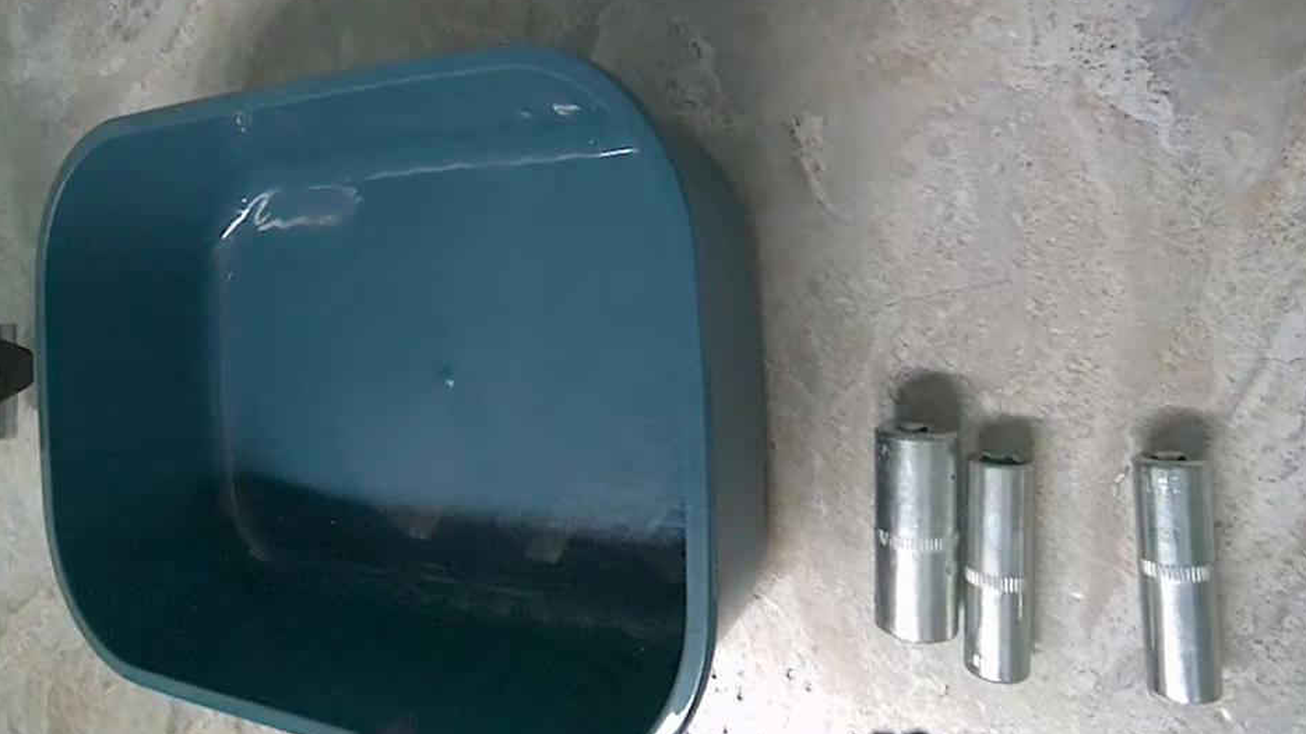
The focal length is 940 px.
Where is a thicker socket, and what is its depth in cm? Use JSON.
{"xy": [1172, 483], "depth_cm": 20.1}
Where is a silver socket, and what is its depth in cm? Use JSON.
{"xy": [921, 477], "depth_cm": 21.9}
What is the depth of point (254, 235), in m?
0.340
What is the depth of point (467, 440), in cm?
29.6
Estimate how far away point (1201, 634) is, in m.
0.201
